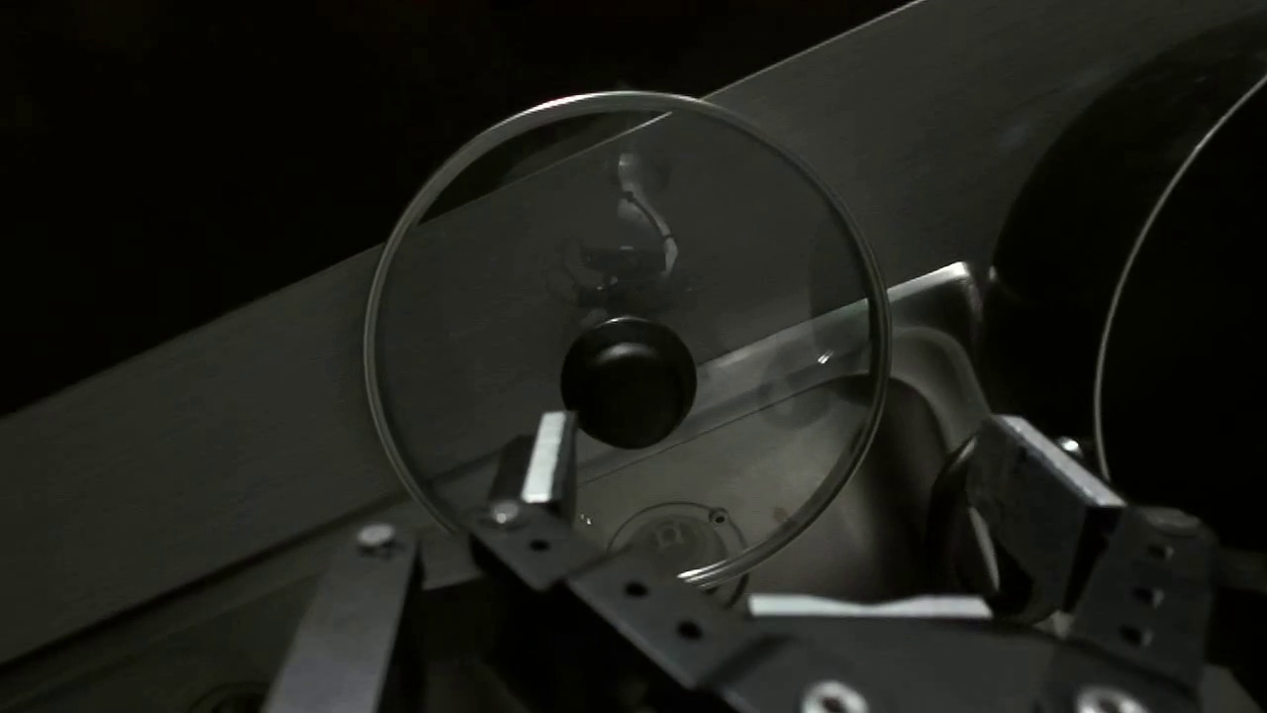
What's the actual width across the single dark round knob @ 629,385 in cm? 6 centimeters
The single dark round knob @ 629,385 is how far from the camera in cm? 29 centimeters
